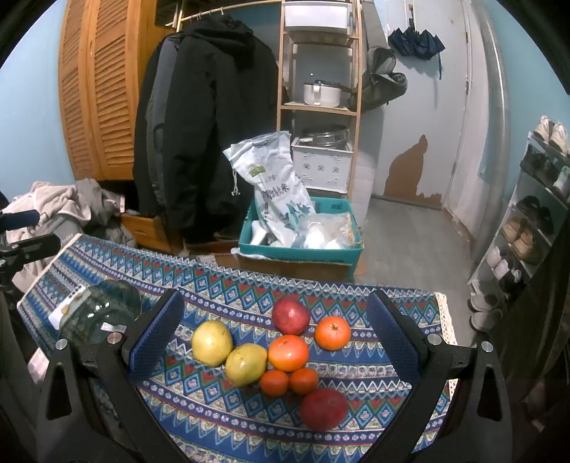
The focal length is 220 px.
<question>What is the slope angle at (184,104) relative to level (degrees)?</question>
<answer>72 deg</answer>
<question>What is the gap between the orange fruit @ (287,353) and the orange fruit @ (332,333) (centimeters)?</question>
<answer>3cm</answer>
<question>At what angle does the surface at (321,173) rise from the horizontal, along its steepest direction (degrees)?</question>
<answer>90 deg</answer>
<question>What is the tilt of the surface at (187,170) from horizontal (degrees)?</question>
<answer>78 deg</answer>
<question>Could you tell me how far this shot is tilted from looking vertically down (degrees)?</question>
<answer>53 deg</answer>
